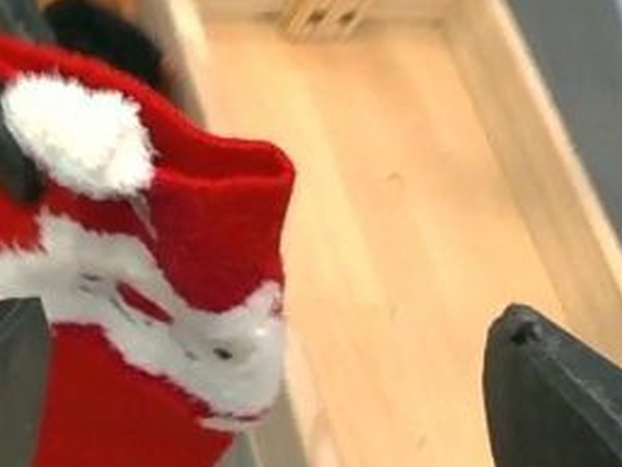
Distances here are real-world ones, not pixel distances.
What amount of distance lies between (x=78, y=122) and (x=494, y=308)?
1.589 feet

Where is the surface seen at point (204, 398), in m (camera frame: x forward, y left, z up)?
(0.201, 0.020, -0.031)

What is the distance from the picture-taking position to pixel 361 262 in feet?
1.944

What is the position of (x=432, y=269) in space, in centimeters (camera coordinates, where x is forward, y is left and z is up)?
(61.1, -7.0, -2.1)

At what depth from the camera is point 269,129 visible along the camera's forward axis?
61.0 centimetres

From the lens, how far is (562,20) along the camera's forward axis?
2.618 feet

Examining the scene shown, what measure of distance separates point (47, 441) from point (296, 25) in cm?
45.4

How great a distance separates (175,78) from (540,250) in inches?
10.27

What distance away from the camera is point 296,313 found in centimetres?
55.9

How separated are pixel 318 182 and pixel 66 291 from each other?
16.64 inches

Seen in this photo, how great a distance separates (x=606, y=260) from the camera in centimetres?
61.1

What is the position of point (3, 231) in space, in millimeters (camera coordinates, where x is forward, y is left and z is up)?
(184, 55, 0)

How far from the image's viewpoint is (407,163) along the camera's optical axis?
642mm

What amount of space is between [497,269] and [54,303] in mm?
467

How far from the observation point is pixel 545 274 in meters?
0.643

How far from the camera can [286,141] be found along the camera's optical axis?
0.612 metres

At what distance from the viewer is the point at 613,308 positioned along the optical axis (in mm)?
607
